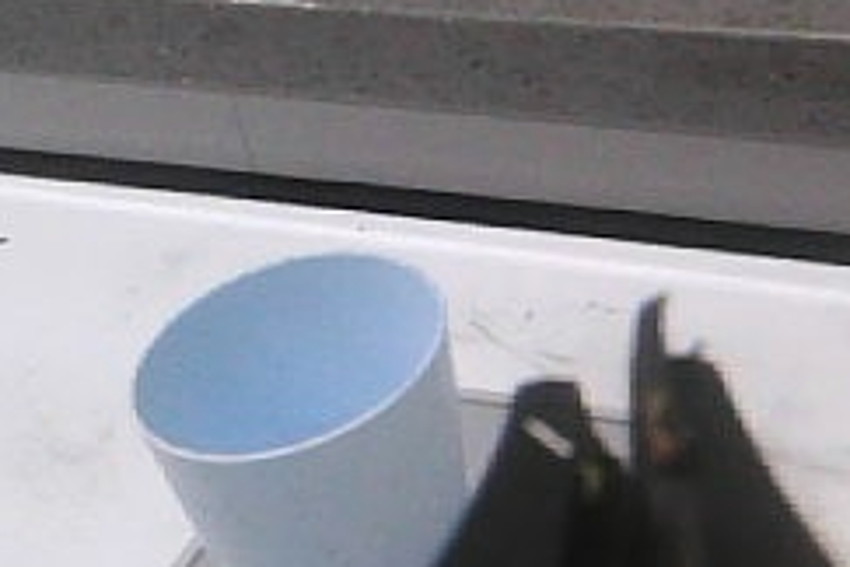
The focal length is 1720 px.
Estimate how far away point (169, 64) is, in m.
0.693
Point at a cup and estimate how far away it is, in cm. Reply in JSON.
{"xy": [295, 390], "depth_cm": 43.6}
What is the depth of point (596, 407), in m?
0.561
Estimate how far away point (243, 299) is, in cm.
43.1
